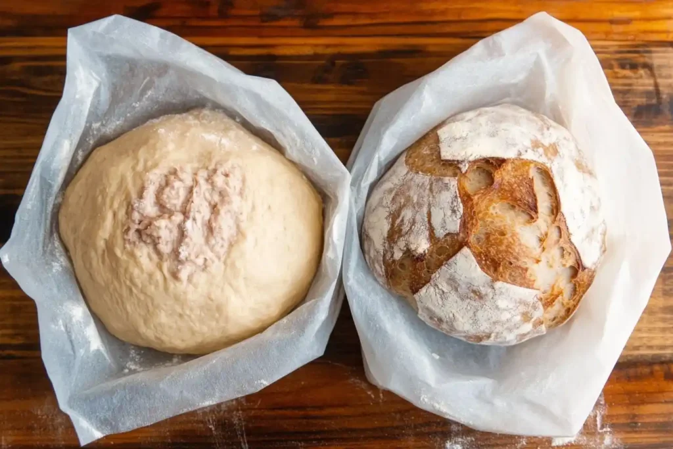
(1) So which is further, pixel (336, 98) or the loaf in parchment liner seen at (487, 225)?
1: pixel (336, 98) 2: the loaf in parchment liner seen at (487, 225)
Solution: 1
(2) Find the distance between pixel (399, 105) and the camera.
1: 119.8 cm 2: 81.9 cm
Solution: 2
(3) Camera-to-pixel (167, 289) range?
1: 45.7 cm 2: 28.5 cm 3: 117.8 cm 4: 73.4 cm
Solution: 4
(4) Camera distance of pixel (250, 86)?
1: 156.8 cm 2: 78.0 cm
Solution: 2
